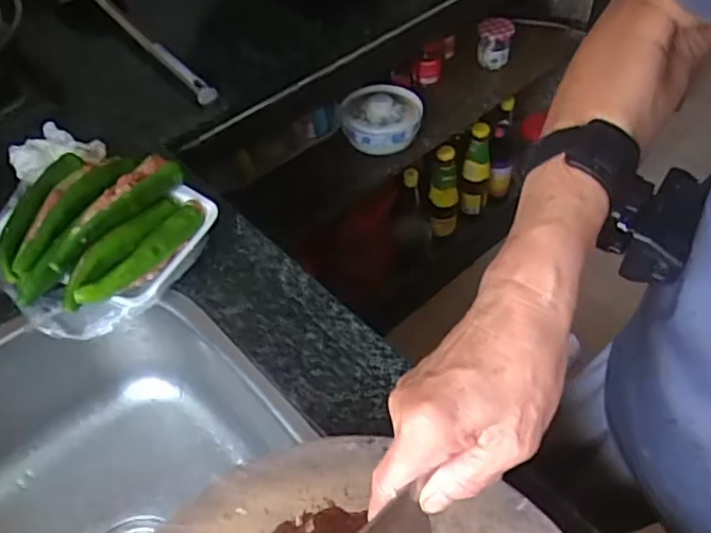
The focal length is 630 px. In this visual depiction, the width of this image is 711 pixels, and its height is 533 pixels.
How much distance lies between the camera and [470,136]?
55.04 inches

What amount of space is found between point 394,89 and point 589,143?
2.954 feet

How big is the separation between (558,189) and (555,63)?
1.14 meters

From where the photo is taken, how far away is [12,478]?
618 millimetres

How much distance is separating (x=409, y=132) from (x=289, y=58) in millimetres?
379

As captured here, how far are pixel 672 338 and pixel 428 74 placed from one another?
1002 mm

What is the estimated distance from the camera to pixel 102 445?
0.64 meters

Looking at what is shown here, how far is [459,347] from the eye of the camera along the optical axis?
1.007 ft

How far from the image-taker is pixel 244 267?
0.59 metres

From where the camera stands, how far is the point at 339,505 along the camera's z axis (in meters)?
0.40

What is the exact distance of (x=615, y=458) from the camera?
21.59 inches

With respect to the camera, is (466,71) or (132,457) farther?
(466,71)

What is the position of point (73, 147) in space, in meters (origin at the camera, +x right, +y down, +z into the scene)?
(-0.296, -0.126, 0.667)

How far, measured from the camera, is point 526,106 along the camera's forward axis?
1500 millimetres

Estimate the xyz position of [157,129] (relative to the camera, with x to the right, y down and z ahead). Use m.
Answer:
(-0.220, -0.154, 0.708)

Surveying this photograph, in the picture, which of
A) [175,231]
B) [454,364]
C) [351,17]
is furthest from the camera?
[351,17]

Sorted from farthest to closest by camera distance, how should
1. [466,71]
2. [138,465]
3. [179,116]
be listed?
[466,71]
[179,116]
[138,465]

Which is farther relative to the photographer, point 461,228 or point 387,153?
point 461,228

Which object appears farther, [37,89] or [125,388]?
[37,89]

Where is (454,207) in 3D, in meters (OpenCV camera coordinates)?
(0.230, -0.138, 1.475)

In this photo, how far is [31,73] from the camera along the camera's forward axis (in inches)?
31.05

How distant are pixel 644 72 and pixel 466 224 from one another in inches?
45.20

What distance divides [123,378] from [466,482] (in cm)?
45.9
